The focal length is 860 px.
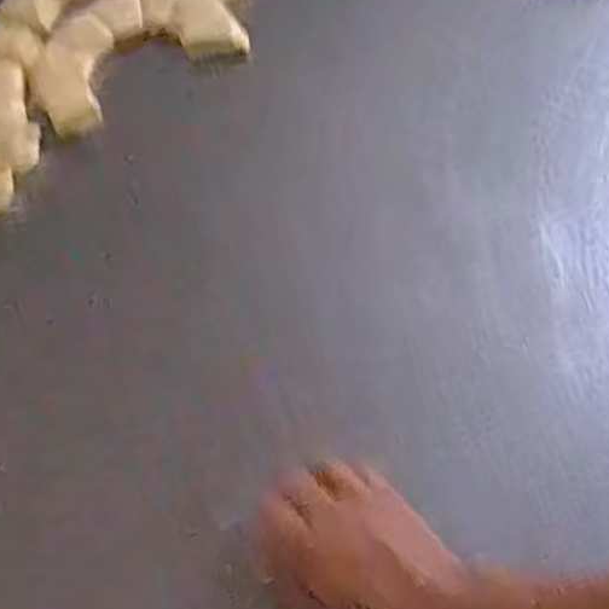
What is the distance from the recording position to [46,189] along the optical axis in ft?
2.406

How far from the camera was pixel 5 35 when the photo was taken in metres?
0.791

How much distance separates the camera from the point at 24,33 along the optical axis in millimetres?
796

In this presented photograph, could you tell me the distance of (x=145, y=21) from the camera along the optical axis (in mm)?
813

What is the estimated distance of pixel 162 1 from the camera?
82.0 cm

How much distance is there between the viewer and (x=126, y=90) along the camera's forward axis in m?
0.780

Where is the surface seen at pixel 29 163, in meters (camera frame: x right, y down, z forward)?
(-0.224, -0.114, 0.738)

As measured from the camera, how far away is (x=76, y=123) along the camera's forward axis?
762 mm

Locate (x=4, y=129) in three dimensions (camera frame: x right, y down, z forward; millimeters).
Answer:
(-247, -142, 745)

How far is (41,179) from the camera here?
2.413 feet

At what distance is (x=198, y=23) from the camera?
795mm
